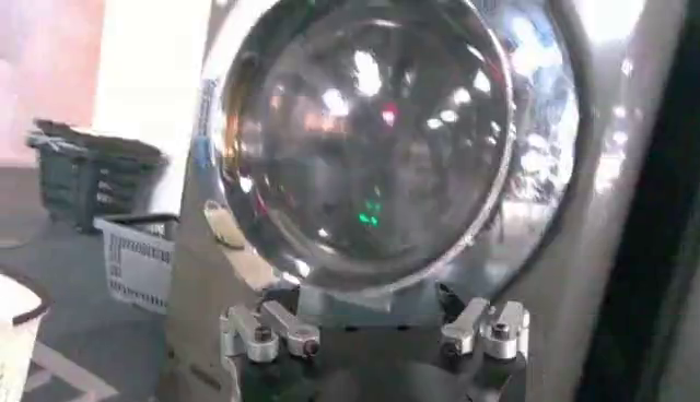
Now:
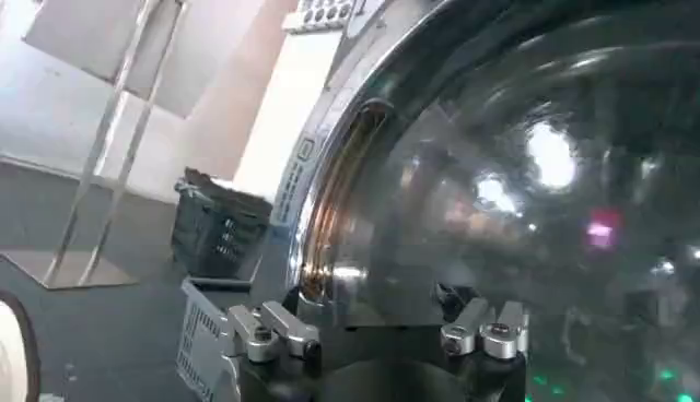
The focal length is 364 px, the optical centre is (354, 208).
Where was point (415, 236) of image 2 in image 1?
[284, 138]
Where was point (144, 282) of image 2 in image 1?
[32, 242]
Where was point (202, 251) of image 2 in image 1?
[88, 201]
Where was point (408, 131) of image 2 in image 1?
[269, 75]
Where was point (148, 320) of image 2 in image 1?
[58, 269]
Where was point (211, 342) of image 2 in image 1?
[141, 259]
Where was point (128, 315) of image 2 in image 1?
[34, 269]
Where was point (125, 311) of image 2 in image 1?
[28, 267]
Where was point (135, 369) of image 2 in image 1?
[70, 302]
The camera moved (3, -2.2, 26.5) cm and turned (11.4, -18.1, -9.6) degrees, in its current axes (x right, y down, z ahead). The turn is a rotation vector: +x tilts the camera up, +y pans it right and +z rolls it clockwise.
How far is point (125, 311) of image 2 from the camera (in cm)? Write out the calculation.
Match in image 1: (28, 267)
Lens distortion: small
Without the rotation = (28, 267) rotated by (-11.4, 18.1, 9.6) degrees = (177, 287)
Parallax in x = 177 - 125 = 52 px
Pixels from centre = 177 - 354 = -177 px
Depth = (focal length · move right - pixels from centre · move ahead) / parallax = (364 · 3 - (-177) · 26.5) / 52 = (1092 - (-4690.5)) / 52 = 5782.5 / 52 = 111.2 cm
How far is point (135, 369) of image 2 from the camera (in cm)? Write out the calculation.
Match in image 1: (70, 302)
Lens distortion: small
Without the rotation = (70, 302) rotated by (-11.4, 18.1, 9.6) degrees = (197, 325)
Parallax in x = 197 - 135 = 62 px
Pixels from centre = 197 - 354 = -157 px
Depth = (focal length · move right - pixels from centre · move ahead) / parallax = (364 · 3 - (-157) · 26.5) / 62 = (1092 - (-4160.5)) / 62 = 5252.5 / 62 = 84.7 cm
